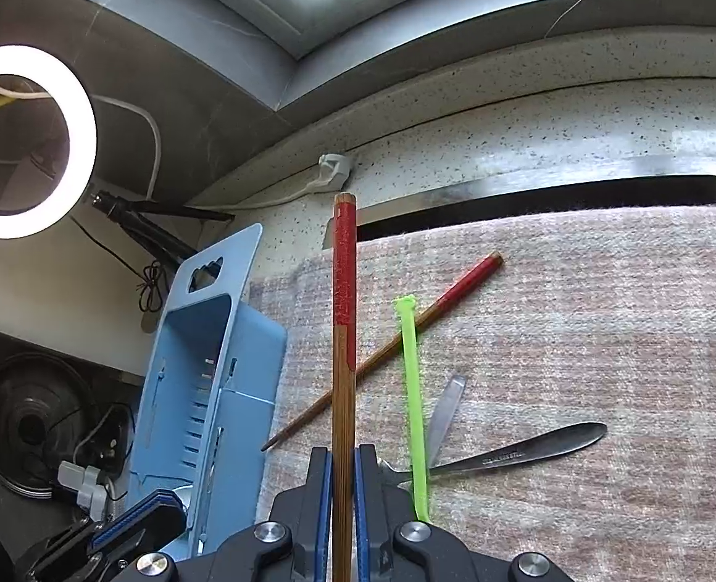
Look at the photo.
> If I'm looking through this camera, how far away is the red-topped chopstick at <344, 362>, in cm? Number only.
12
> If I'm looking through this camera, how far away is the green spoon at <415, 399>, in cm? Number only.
20
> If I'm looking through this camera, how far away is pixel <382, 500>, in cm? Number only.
9
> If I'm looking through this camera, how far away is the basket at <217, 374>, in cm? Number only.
25
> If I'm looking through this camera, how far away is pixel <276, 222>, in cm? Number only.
45
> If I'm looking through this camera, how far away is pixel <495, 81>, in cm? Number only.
29
